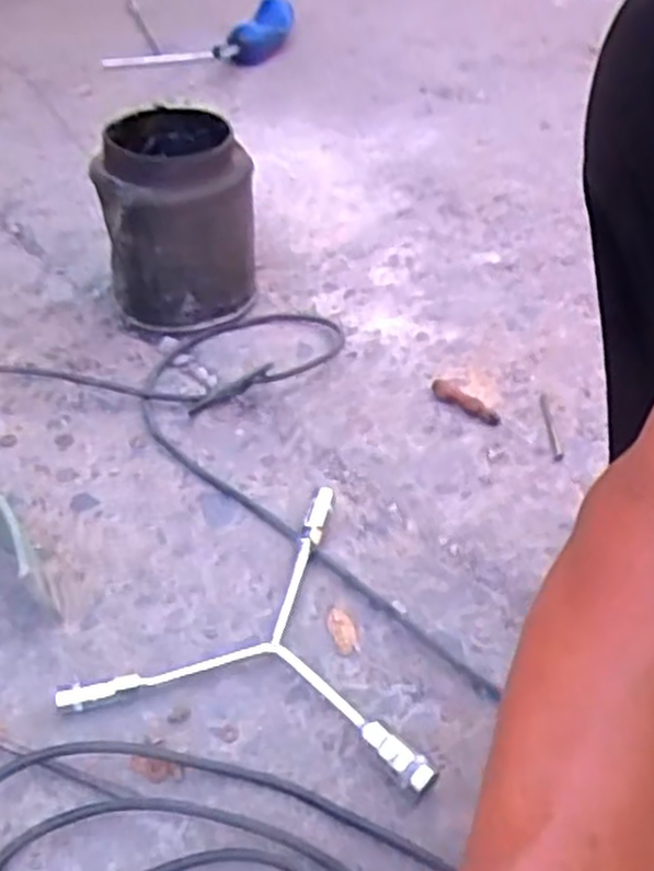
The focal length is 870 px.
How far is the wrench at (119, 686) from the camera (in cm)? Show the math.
Edge pixels: (56, 706), (334, 494)
Physical size parallel to the image plane ≈ 23.5 cm
Apparent size = √((334 − 56)² + (706 − 494)²) = 350 px
Depth = focal length × physical size / apparent size = 870 × 23.5 / 350 = 58.4 cm
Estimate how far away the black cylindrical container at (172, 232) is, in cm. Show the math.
Edge pixels: (165, 106), (165, 330)
Physical size parallel to the image plane ≈ 20.9 cm
Apparent size = 330 − 106 = 224 px
Depth = focal length × physical size / apparent size = 870 × 20.9 / 224 = 81.2 cm
